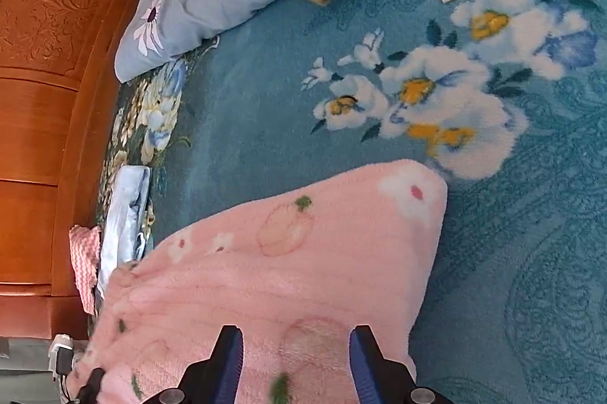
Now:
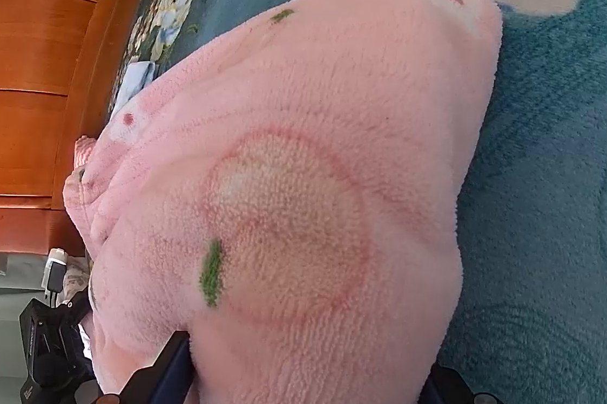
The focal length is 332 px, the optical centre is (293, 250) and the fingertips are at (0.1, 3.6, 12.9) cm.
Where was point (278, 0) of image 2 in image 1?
[268, 138]
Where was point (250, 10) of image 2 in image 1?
[242, 139]
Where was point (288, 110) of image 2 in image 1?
[327, 305]
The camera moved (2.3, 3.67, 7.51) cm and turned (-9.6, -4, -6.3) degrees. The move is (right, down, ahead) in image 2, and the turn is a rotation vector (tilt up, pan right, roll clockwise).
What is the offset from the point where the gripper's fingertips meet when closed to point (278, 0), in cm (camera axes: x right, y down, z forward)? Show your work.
In image 1: (268, 138)
Lens distortion: too large to triangulate
Depth by eye ≈ 20.4 cm
Right of the camera ≈ -1.1 cm
Down from the camera ≈ -19.4 cm
From the fingertips = (right, down, depth) - fingertips = (-1.1, -19.4, 20.4) - (0.1, 3.6, 12.9) = (-1.2, -23.0, 7.5) cm
Is that point where the fingertips would close? no
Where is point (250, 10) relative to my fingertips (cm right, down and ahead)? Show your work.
In image 1: (242, 139)
Lens distortion: too large to triangulate
Depth by eye ≈ 23.2 cm
Right of the camera ≈ -3.8 cm
Down from the camera ≈ -20.9 cm
From the fingertips = (right, down, depth) - fingertips = (-3.8, -20.9, 23.2) - (0.1, 3.6, 12.9) = (-3.9, -24.5, 10.3) cm
Is that point where the fingertips would close? no
